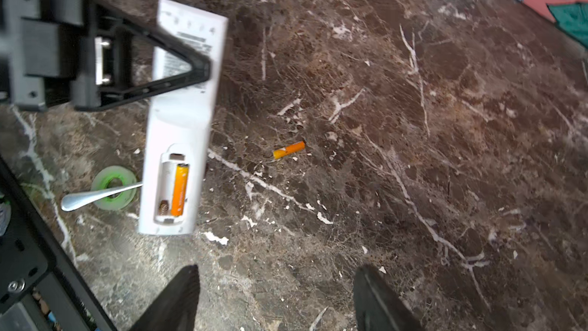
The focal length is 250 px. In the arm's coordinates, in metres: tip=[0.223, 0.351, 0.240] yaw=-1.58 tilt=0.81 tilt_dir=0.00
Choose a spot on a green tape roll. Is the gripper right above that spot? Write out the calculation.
Green tape roll: at (114, 172)
Going straight down, the gripper lands at: (274, 246)
Error right in the image ≈ -0.203 m
Error up in the image ≈ 0.083 m
Image right, in the arm's axes = (cos(yaw), sin(yaw)) = (cos(-1.58), sin(-1.58)) = (-0.009, -1.000)
Image up, in the arm's axes = (-sin(yaw), cos(yaw)) = (1.000, -0.009)
Move = error right · image right + error up · image up = -0.203 · (-0.009, -1.000) + 0.083 · (1.000, -0.009) = (0.085, 0.202) m
Goal = tip + move = (0.223, 0.351) + (0.085, 0.202) = (0.308, 0.553) m
Length of the move = √(0.085² + 0.202²) = 0.219 m
Lined up (within 0.02 m)? 0.219 ≥ 0.02, so no
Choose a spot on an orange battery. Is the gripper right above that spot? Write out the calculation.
Orange battery: at (181, 171)
Going straight down, the gripper lands at: (274, 246)
Error right in the image ≈ -0.077 m
Error up in the image ≈ 0.061 m
Image right, in the arm's axes = (cos(yaw), sin(yaw)) = (cos(-1.58), sin(-1.58)) = (-0.009, -1.000)
Image up, in the arm's axes = (-sin(yaw), cos(yaw)) = (1.000, -0.009)
Move = error right · image right + error up · image up = -0.077 · (-0.009, -1.000) + 0.061 · (1.000, -0.009) = (0.062, 0.076) m
Goal = tip + move = (0.223, 0.351) + (0.062, 0.076) = (0.285, 0.427) m
Length of the move = √(0.062² + 0.076²) = 0.098 m
Lined up (within 0.02 m)? 0.098 ≥ 0.02, so no
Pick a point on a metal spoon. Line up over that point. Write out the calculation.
Metal spoon: at (79, 199)
Going straight down, the gripper lands at: (274, 246)
Error right in the image ≈ -0.232 m
Error up in the image ≈ 0.052 m
Image right, in the arm's axes = (cos(yaw), sin(yaw)) = (cos(-1.58), sin(-1.58)) = (-0.009, -1.000)
Image up, in the arm's axes = (-sin(yaw), cos(yaw)) = (1.000, -0.009)
Move = error right · image right + error up · image up = -0.232 · (-0.009, -1.000) + 0.052 · (1.000, -0.009) = (0.054, 0.232) m
Goal = tip + move = (0.223, 0.351) + (0.054, 0.232) = (0.277, 0.583) m
Length of the move = √(0.054² + 0.232²) = 0.238 m
Lined up before moving (within 0.02 m)? 0.238 ≥ 0.02, so no
